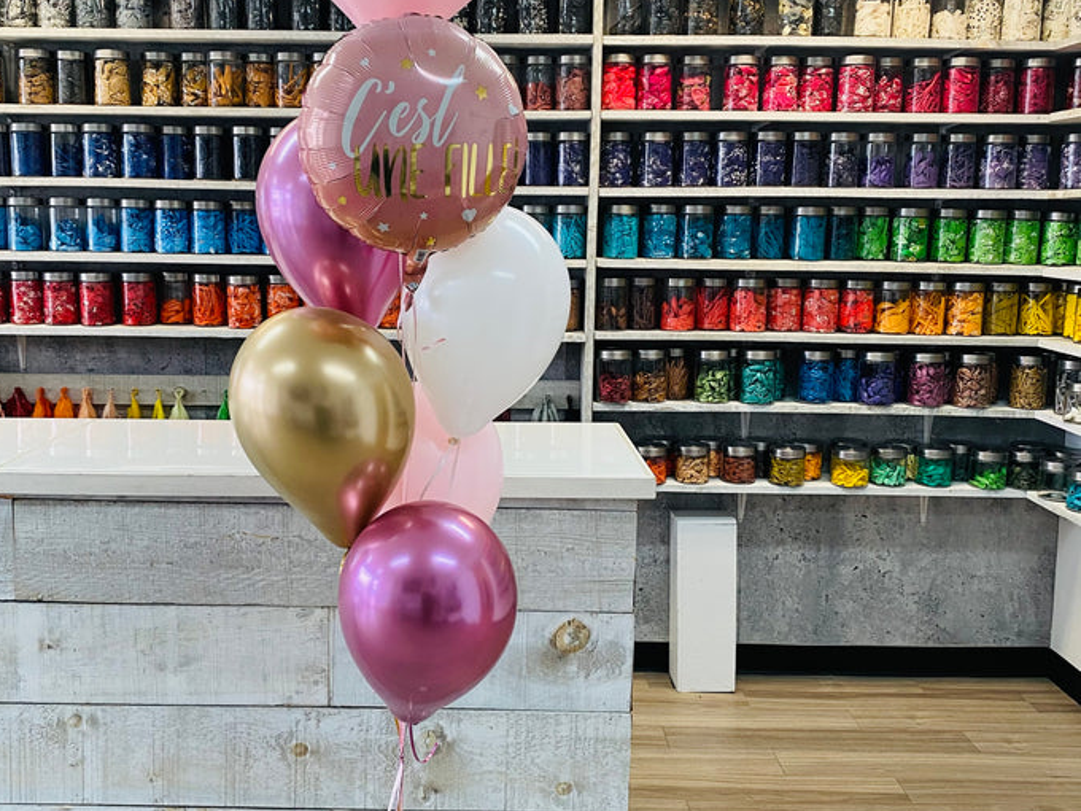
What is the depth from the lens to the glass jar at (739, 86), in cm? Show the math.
Opposite edges: (743, 53), (741, 111)
Real span across the view: about 17.9 cm
Span in the image = sqrt((743 - 741)^2 + (111 - 53)^2) = 58 px
Focal length: about 1170 px
Distance from the camera = focal length * real span / span in the image = 1170 * 17.9 / 58 = 361.1 cm
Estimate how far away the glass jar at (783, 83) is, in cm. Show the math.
Opposite edges: (782, 55), (779, 111)
Real span across the view: about 17.2 cm
Span in the image = sqrt((782 - 779)^2 + (111 - 55)^2) = 56 px
Distance from the camera = focal length * real span / span in the image = 1170 * 17.2 / 56 = 359.4 cm
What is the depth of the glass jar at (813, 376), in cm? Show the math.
Opposite edges: (816, 349), (814, 403)
Real span across the view: about 17.2 cm
Span in the image = sqrt((816 - 814)^2 + (403 - 349)^2) = 54 px
Distance from the camera = focal length * real span / span in the image = 1170 * 17.2 / 54 = 372.7 cm
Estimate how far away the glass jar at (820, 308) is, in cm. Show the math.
Opposite edges: (821, 278), (821, 333)
Real span across the view: about 17.2 cm
Span in the image = 333 - 278 = 55 px
Distance from the camera = focal length * real span / span in the image = 1170 * 17.2 / 55 = 365.9 cm
